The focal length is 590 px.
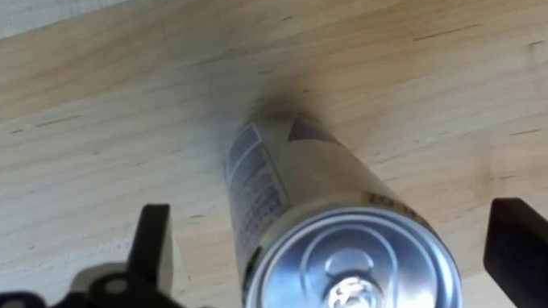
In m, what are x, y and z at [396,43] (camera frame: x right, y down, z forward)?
(0.049, -0.045, 0.250)

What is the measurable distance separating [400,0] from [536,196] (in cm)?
10.8

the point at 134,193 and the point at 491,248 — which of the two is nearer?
the point at 491,248

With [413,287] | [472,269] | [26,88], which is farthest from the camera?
[472,269]

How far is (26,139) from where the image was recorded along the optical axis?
237 millimetres

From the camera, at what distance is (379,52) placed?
250 mm

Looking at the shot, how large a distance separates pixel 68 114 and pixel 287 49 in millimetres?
94

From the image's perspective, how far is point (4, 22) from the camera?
22.5 centimetres

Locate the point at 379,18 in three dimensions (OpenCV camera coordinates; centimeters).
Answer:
(4.2, -5.5, 24.6)

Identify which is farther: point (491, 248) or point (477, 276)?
point (477, 276)

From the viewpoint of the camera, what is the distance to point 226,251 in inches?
10.30

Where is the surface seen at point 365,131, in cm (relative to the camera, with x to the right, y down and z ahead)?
(3.8, -0.9, 25.8)

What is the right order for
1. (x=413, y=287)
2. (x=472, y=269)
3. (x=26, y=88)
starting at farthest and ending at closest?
(x=472, y=269)
(x=26, y=88)
(x=413, y=287)

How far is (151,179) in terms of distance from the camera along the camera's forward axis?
249 millimetres

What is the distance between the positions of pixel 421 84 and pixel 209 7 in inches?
3.71

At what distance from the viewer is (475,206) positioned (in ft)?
0.895

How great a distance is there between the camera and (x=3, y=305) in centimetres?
10.3

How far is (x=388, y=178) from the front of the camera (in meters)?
0.265

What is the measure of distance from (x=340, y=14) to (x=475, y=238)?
11.9cm

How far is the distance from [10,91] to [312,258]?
153mm

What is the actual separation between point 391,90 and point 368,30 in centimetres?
2.7

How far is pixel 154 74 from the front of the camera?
0.239m
